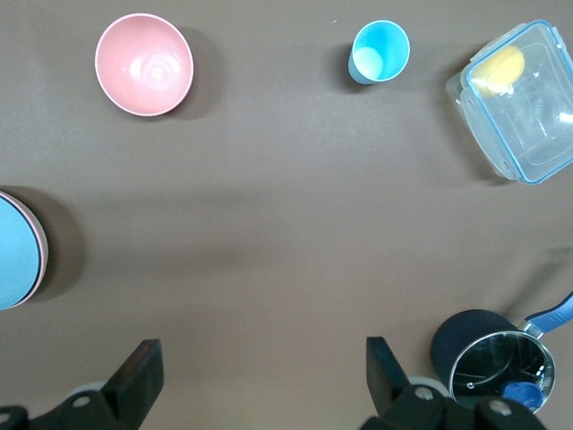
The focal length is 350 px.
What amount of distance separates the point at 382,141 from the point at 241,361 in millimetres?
455

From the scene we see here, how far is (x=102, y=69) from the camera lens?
0.486 metres

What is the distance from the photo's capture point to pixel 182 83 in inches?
20.08

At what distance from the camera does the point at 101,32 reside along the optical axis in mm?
518

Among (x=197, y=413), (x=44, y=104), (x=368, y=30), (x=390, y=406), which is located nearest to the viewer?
(x=390, y=406)

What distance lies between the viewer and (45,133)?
54.3 centimetres

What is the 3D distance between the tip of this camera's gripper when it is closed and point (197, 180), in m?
0.438

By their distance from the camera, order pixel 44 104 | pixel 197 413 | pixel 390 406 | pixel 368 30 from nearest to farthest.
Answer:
1. pixel 390 406
2. pixel 368 30
3. pixel 44 104
4. pixel 197 413

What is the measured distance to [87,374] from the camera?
62.5cm

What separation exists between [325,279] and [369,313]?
0.337 ft

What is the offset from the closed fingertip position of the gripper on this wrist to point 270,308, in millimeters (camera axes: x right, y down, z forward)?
(-20, 102, 443)

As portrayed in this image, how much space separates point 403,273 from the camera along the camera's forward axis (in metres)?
0.601

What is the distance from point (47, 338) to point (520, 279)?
847mm

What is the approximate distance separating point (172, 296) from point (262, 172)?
0.871 feet

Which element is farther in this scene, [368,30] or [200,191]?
[200,191]

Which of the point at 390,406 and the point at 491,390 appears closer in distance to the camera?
the point at 390,406

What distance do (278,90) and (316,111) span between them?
0.221ft

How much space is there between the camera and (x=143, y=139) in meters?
0.548

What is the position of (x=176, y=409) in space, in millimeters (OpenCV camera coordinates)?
(-209, 362, 642)

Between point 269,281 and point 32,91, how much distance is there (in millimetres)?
478

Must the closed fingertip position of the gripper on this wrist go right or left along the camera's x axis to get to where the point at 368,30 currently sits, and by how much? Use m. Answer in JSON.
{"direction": "right", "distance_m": 0.120}

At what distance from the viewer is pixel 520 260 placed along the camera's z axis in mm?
602

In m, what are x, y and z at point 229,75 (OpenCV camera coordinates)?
(-0.091, -0.217, 0.533)

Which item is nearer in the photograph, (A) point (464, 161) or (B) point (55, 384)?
(A) point (464, 161)

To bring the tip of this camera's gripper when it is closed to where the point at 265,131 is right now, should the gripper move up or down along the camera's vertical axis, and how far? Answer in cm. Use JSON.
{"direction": "up", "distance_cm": 19.5}

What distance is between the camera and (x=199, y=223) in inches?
22.65

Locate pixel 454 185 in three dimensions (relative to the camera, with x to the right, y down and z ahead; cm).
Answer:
(27.6, -5.1, 57.4)
